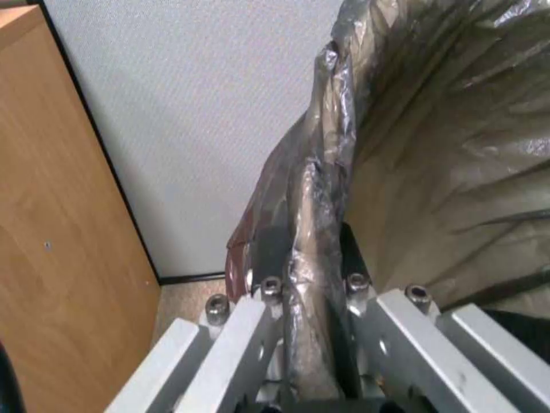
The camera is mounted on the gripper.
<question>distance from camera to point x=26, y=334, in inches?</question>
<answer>About 10.8 in.</answer>
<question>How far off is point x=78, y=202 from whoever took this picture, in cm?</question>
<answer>Around 36.1 cm.</answer>
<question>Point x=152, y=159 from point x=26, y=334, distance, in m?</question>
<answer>It comes to 0.214 m.</answer>
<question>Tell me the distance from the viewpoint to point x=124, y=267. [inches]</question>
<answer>I'd say 18.1 in.</answer>
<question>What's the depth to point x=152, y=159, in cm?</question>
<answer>About 41.8 cm.</answer>
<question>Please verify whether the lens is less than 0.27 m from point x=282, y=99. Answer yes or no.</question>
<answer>no</answer>
